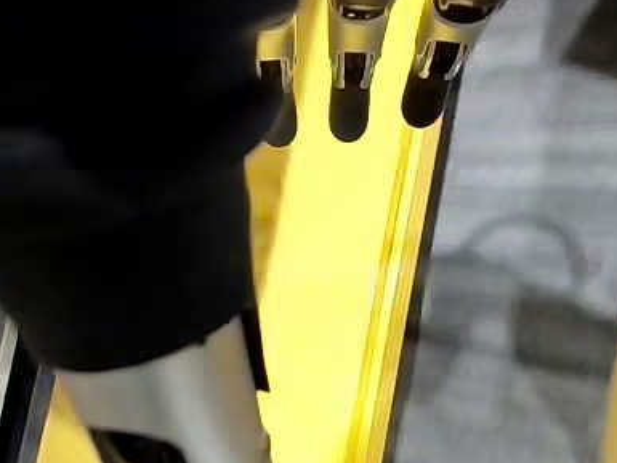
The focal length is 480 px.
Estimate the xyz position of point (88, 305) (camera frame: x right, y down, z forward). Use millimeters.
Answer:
(-28, 9, 62)

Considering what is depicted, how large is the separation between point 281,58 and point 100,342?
0.277 ft

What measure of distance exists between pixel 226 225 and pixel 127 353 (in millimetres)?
22

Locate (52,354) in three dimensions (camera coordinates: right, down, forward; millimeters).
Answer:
(-35, 17, 67)

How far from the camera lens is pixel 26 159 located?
52 mm

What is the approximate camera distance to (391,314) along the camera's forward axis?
0.446 meters

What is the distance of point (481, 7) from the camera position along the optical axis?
10.6 cm

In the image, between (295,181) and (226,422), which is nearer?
(226,422)

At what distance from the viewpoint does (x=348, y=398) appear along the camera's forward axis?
449 mm

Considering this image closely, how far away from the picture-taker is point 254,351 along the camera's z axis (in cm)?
8.1

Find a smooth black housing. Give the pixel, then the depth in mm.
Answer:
(61, 100), 48 mm

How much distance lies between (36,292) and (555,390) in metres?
0.589

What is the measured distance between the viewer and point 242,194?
0.221 ft

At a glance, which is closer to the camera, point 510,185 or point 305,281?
point 305,281

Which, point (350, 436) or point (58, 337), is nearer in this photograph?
point (58, 337)

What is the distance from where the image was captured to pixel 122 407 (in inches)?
2.77

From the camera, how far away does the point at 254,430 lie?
8.3cm

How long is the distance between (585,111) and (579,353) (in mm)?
276
